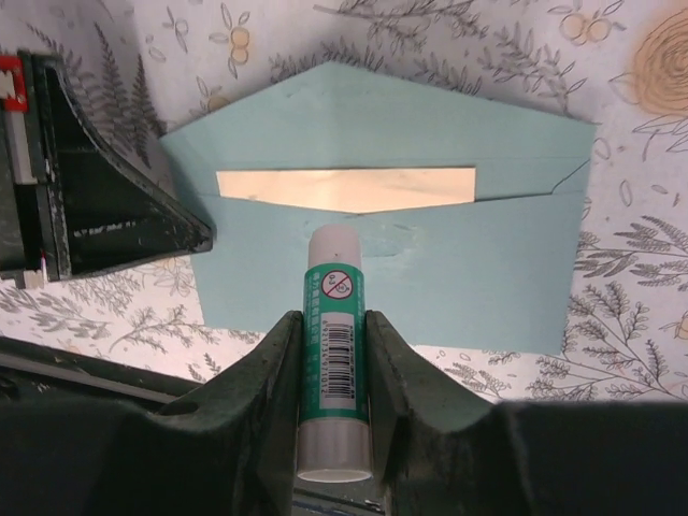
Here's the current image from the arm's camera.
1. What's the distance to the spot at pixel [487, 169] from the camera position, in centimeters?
Estimated at 22.7cm.
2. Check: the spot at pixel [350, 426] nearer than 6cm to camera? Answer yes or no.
no
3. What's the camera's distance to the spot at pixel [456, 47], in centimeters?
Close to 20.8cm.
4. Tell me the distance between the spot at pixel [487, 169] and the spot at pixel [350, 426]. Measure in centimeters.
Roughly 15.7cm.
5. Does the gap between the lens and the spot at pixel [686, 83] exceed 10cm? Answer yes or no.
yes
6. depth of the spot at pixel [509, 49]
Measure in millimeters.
About 204mm.
